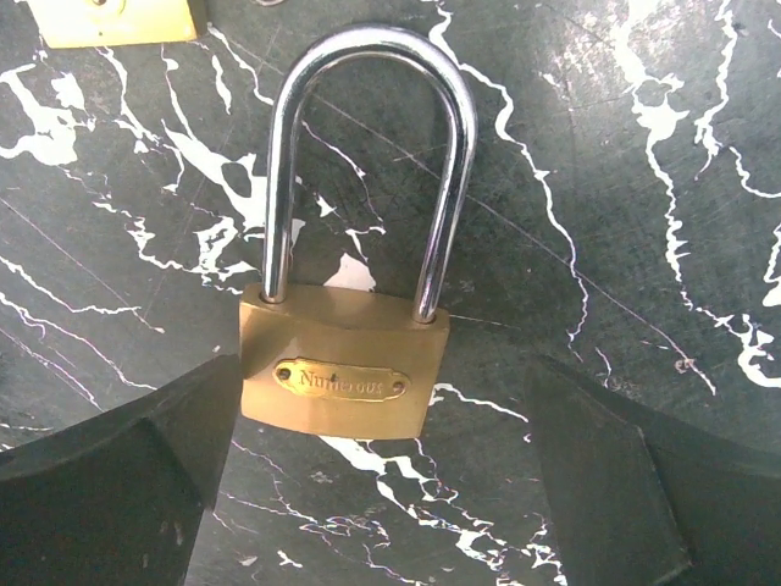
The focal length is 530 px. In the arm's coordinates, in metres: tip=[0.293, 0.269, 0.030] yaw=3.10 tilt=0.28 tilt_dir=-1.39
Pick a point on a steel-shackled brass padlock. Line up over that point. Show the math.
Steel-shackled brass padlock: pixel (343, 348)
Where the gripper would land: (361, 360)
Error right in the image ≈ -0.004 m
Error up in the image ≈ 0.008 m
Image right, in the arm's axes = (cos(yaw), sin(yaw)) = (cos(3.10), sin(3.10)) = (-0.999, 0.042)
Image up, in the arm's axes = (-sin(yaw), cos(yaw)) = (-0.042, -0.999)
Move = error right × image right + error up × image up = -0.004 × (-0.999, 0.042) + 0.008 × (-0.042, -0.999) = (0.004, -0.008) m
Goal = tip + move = (0.293, 0.269) + (0.004, -0.008) = (0.297, 0.261) m
Distance to move = √(0.004² + (-0.008)²) = 0.009 m
Lined up before moving (within 0.02 m)? 0.009 < 0.02, so yes
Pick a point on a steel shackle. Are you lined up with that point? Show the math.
Steel shackle: pixel (367, 39)
Where the gripper would land: (361, 360)
Error right in the image ≈ 0.003 m
Error up in the image ≈ 0.081 m
Image right, in the arm's axes = (cos(yaw), sin(yaw)) = (cos(3.10), sin(3.10)) = (-0.999, 0.042)
Image up, in the arm's axes = (-sin(yaw), cos(yaw)) = (-0.042, -0.999)
Move = error right × image right + error up × image up = 0.003 × (-0.999, 0.042) + 0.081 × (-0.042, -0.999) = (-0.006, -0.081) m
Goal = tip + move = (0.293, 0.269) + (-0.006, -0.081) = (0.287, 0.188) m
Distance to move = √((-0.006)² + (-0.081)²) = 0.081 m
Lined up (within 0.02 m)? 0.081 ≥ 0.02, so no
